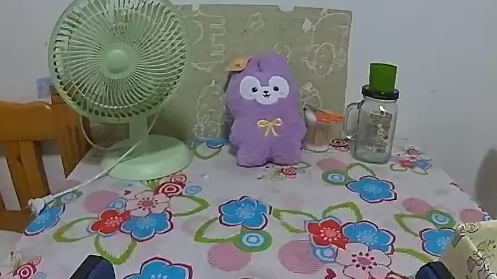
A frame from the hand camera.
(1) Is the purple plush toy less broad than 8 inches? (Y/N)
Solution: Y.
(2) Which way across the photo must the green desk fan be dragged so that it reaches the purple plush toy? Answer right or left.
Solution: Right.
(3) Looking from the green desk fan in the image, is the purple plush toy up or down?
Solution: Down.
